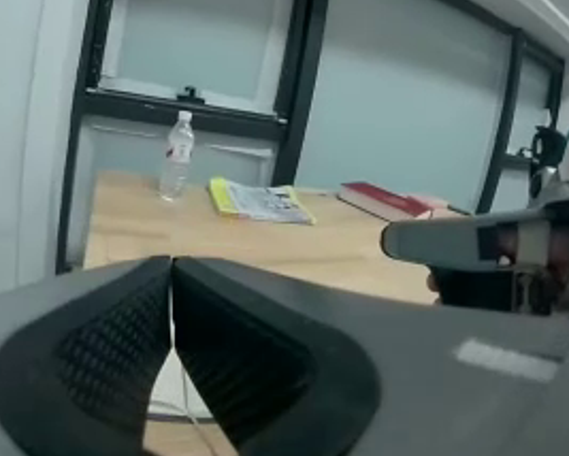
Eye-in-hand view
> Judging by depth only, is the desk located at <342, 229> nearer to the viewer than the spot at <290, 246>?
Nope.
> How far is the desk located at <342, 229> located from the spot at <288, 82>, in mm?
739mm.
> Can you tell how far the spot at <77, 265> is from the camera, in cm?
134.7cm.
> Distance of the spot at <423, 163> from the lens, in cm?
198.8cm.
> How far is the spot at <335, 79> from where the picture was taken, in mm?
1476mm.
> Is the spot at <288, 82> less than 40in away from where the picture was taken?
Nope.
